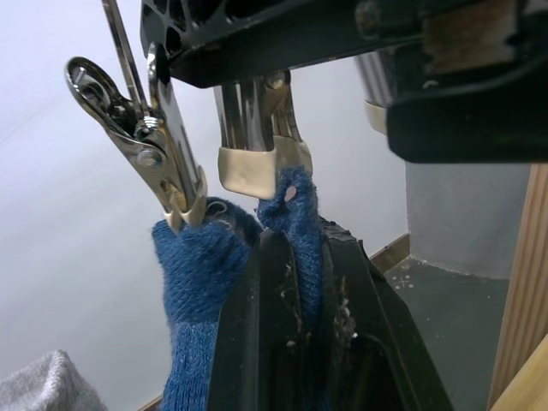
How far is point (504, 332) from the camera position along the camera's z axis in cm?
43.2

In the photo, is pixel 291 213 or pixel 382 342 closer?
pixel 382 342

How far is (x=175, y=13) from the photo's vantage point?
0.075 metres

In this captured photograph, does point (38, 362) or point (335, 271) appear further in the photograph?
point (38, 362)

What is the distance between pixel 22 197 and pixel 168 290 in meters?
0.637

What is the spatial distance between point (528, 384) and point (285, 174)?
0.217 meters

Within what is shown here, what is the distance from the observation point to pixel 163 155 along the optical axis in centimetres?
8.8

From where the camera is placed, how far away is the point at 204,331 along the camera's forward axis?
0.290 ft

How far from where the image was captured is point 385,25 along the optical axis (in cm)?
6.4

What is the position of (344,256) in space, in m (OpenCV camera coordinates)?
(0.016, 0.012, 0.074)

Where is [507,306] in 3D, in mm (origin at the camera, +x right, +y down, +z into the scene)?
(291, 127, 407)

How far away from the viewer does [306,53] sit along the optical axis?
0.066 m

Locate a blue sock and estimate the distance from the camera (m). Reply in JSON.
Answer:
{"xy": [199, 282], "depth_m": 0.092}

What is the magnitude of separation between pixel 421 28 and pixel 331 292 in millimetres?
54

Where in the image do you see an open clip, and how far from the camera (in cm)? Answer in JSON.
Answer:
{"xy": [258, 145], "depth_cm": 9.0}

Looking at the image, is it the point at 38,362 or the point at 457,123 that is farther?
the point at 38,362

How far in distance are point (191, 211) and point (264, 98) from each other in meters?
0.039

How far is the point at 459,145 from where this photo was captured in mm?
65

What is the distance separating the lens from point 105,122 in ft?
0.255
